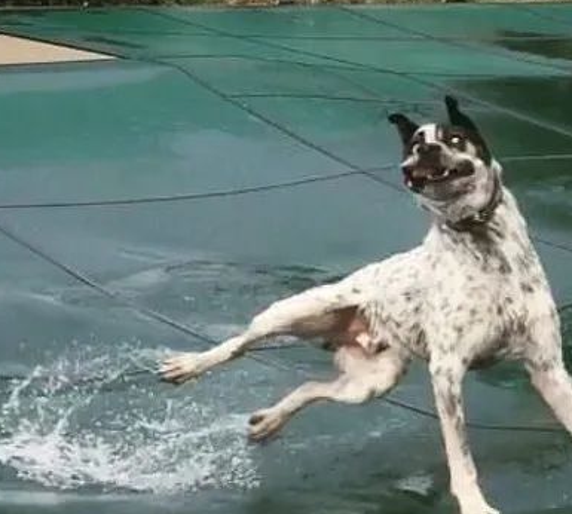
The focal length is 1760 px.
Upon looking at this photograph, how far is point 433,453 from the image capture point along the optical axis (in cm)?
578

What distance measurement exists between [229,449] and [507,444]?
92 cm

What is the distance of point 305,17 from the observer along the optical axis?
14.4 metres

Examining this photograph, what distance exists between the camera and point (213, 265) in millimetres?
7824

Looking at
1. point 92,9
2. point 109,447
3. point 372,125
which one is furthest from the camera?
point 92,9

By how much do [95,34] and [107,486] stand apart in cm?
736

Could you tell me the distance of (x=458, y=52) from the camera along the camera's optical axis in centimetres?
1272

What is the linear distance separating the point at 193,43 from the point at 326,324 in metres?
7.11

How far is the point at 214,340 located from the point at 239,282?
0.69 meters

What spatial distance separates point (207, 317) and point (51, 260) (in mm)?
878

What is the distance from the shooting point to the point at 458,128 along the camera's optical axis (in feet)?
15.5

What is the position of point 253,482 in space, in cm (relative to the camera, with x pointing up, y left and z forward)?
(-69, 10, 544)

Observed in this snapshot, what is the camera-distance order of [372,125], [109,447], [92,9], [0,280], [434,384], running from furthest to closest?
[92,9]
[372,125]
[0,280]
[109,447]
[434,384]

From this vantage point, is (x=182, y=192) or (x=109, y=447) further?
(x=182, y=192)

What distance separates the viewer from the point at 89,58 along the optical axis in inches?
438

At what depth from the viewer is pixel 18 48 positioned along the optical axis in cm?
1167

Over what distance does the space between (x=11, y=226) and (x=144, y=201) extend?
0.79m

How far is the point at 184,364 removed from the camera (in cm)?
520

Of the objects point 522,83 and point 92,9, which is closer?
point 522,83

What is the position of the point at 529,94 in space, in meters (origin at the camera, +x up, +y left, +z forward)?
(1.04, -1.55, 11.26)

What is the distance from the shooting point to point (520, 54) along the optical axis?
12.8 m

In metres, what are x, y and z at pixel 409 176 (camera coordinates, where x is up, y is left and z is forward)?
(0.21, -0.33, 4.68)
